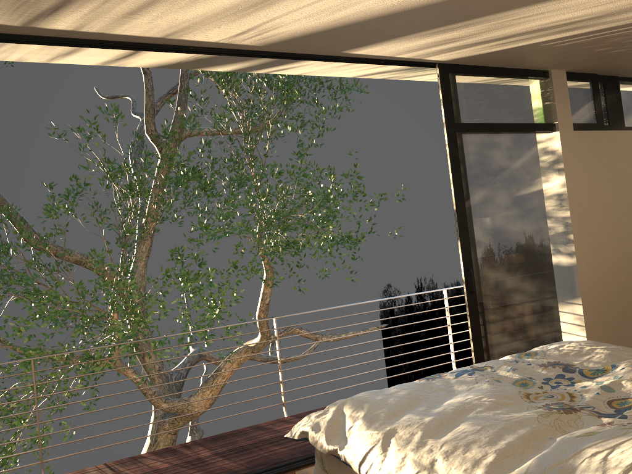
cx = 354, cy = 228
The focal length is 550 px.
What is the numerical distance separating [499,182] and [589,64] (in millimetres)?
1179

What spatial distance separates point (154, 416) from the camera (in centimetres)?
1107

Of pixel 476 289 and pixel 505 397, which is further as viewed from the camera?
pixel 476 289

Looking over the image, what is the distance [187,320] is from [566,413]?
642 cm

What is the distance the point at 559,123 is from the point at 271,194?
14.8 feet

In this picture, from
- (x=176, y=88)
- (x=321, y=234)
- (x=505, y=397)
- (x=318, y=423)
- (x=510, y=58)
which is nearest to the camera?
(x=505, y=397)

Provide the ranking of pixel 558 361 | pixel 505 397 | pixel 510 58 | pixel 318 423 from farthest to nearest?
1. pixel 510 58
2. pixel 558 361
3. pixel 318 423
4. pixel 505 397

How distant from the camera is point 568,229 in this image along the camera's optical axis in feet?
14.2

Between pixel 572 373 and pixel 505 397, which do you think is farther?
pixel 572 373

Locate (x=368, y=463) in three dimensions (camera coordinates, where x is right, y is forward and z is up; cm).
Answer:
(5, 192, -83)

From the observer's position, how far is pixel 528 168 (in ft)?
13.8

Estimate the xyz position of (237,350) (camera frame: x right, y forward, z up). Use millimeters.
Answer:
(-2241, 10502, -2349)

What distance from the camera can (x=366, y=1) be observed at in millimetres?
2430

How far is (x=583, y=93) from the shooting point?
4.55 meters

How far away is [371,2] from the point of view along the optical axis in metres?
2.44

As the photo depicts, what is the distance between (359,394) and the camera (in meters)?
2.38

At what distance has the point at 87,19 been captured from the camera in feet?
8.28

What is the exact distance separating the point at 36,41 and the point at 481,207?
2.92m

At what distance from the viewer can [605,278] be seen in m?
4.43

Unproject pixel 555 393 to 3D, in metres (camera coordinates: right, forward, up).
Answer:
(0.79, 2.14, -0.65)

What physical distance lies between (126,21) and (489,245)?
2717mm

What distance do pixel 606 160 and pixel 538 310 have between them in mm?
1455

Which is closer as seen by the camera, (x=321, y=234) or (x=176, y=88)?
(x=321, y=234)
